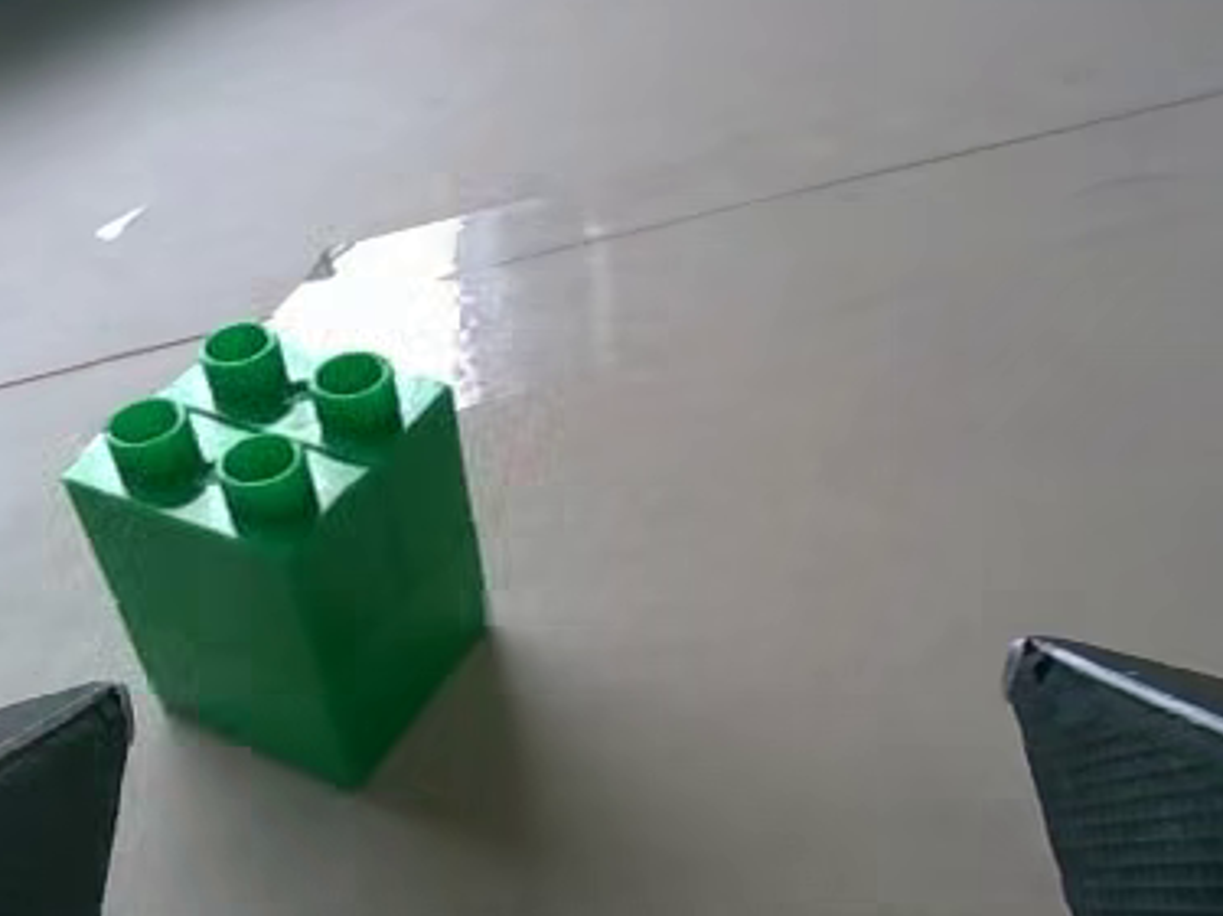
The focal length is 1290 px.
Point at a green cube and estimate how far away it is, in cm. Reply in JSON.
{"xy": [282, 546], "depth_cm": 14.1}
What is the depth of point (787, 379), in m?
0.217
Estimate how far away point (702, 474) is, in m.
0.201
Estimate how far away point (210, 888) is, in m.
0.157
